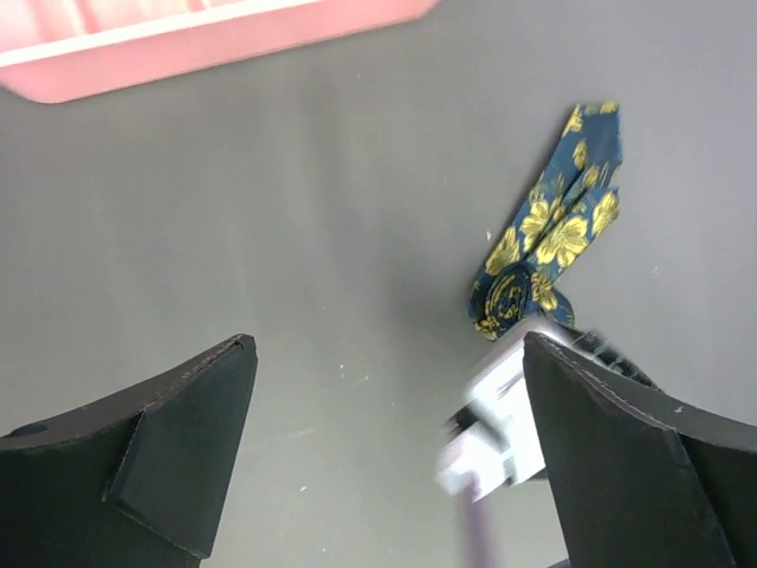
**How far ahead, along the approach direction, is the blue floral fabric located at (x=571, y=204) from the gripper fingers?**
about 222 mm

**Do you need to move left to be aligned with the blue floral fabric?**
no

